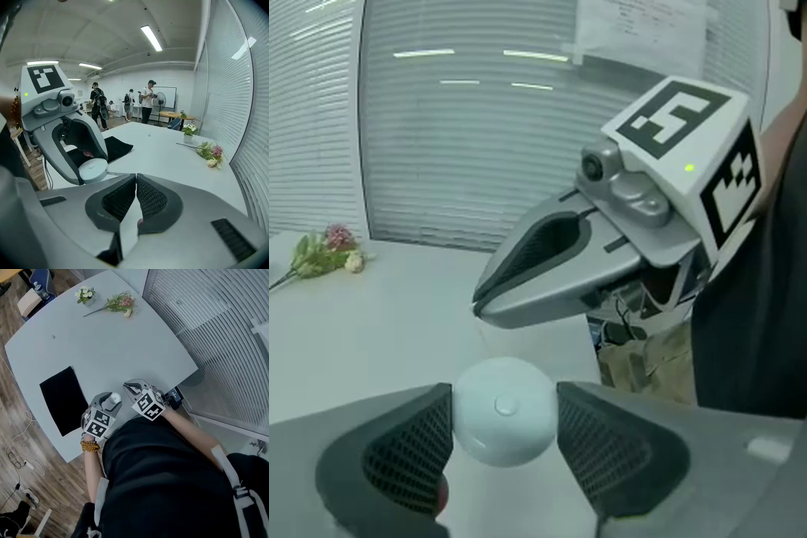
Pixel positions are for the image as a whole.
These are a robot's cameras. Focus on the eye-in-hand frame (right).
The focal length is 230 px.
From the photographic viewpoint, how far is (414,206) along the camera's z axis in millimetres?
572

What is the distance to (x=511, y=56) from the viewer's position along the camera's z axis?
0.408 m

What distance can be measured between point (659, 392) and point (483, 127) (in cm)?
58.8

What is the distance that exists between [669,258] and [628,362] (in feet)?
0.670

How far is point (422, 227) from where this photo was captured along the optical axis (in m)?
0.605

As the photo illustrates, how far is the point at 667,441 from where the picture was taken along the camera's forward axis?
45 mm

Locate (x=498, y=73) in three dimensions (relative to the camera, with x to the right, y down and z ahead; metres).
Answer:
(-0.076, -0.444, 0.426)

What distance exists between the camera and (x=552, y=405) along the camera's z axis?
98mm

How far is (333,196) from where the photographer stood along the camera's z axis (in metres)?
0.515

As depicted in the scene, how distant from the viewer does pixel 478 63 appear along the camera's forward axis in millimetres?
409

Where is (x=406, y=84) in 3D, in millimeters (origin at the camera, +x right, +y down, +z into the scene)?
(-301, -453, 412)

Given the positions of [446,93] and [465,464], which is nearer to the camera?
[465,464]

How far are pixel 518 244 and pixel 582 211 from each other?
0.049m

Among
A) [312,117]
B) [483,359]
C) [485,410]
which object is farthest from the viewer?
[312,117]

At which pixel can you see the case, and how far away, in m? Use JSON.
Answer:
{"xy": [504, 415], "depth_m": 0.089}

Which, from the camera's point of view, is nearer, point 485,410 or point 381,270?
point 485,410

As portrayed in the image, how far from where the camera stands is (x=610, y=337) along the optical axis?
36.2 cm

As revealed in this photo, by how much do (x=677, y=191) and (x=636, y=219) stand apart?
36mm
